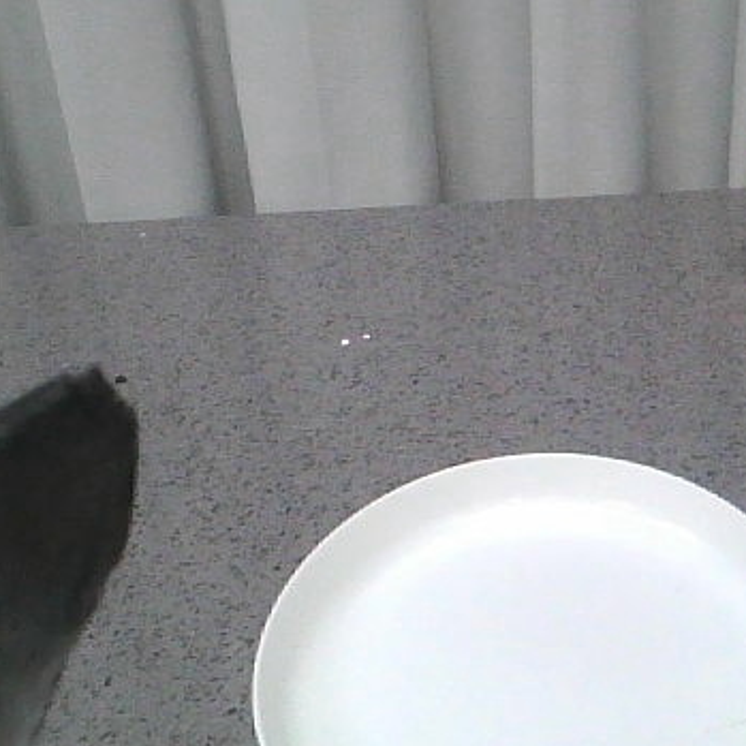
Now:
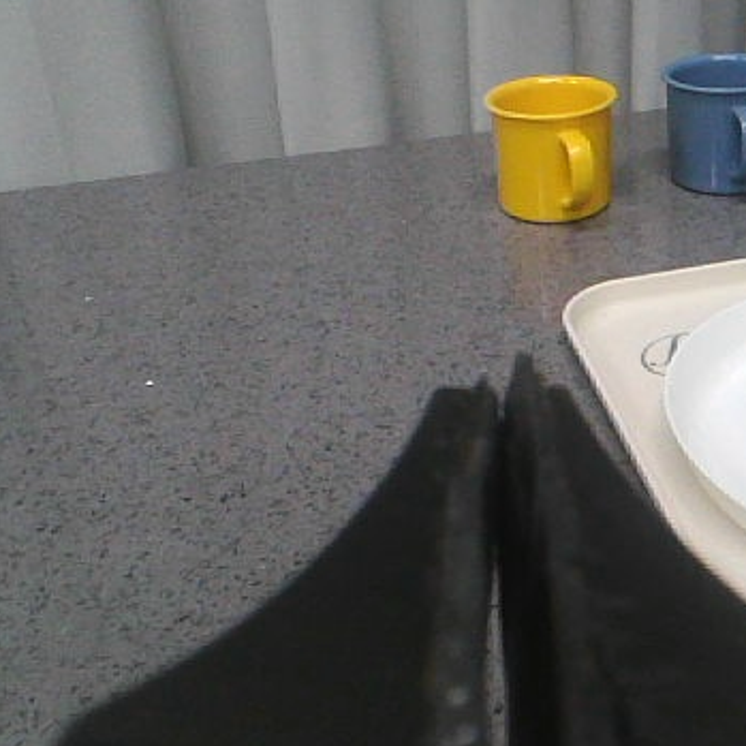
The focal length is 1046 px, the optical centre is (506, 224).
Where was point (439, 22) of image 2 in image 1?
[705, 71]
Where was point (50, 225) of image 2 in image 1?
[311, 254]
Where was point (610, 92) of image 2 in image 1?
out of view
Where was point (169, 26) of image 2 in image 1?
[436, 63]
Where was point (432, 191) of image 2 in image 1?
[686, 254]
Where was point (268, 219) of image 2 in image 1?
[517, 269]
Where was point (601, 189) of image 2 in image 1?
out of view
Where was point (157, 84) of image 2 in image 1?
[419, 119]
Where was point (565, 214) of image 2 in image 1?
out of view
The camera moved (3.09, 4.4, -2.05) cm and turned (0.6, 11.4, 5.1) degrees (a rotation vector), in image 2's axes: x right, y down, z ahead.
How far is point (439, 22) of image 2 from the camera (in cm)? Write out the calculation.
Match in image 1: (705, 71)
Lens distortion: small
With the camera's turn undone = (705, 71) rotated by (-0.6, -11.4, -5.1) degrees = (481, 77)
Shift in y = 77 − 22 = 55 px
Pixels from centre = 77 − 224 = -147 px
Depth = (focal length × move down − pixels from centre × move ahead) / shift = (1046 × 4.4 − (-147) × (-2.05)) / 55 = (4602.4 − 301.35) / 55 = 4301.05 / 55 = 78.2 cm
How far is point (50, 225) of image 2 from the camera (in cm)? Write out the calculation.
Match in image 1: (311, 254)
Lens distortion: small
With the camera's turn undone = (311, 254) rotated by (-0.6, -11.4, -5.1) degrees = (89, 295)
Shift in y = 295 − 225 = 70 px
Pixels from centre = 295 − 224 = 71 px
Depth = (focal length × move down − pixels from centre × move ahead) / shift = (1046 × 4.4 − 71 × (-2.05)) / 70 = (4602.4 − (-145.55)) / 70 = 4747.95 / 70 = 67.8 cm
